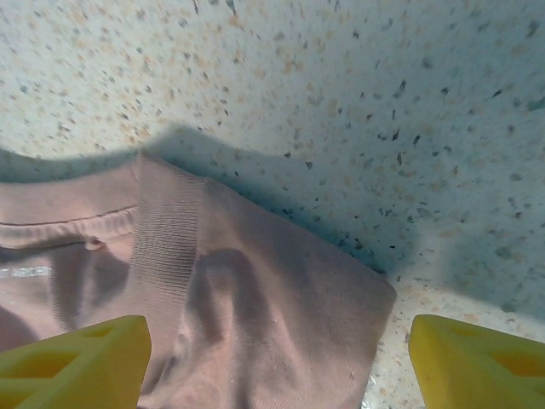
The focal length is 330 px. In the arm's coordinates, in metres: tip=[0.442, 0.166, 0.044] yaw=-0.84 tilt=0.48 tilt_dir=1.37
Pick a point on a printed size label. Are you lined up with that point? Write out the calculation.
Printed size label: pixel (21, 272)
Going straight down, the gripper lands at: (290, 314)
Offset right in the image ≈ -0.114 m
Offset up in the image ≈ 0.007 m
Image right, in the arm's axes = (cos(yaw), sin(yaw)) = (cos(-0.84), sin(-0.84)) = (0.667, -0.745)
Image up, in the arm's axes = (-sin(yaw), cos(yaw)) = (0.745, 0.667)
Move = offset right * image right + offset up * image up = -0.114 * (0.667, -0.745) + 0.007 * (0.745, 0.667) = (-0.071, 0.090) m
New position = tip + move = (0.442, 0.166) + (-0.071, 0.090) = (0.371, 0.256) m
Length of the move = sqrt((-0.071)^2 + 0.090^2) = 0.115 m
Lined up (within 0.02 m)? 0.115 >= 0.02, so no
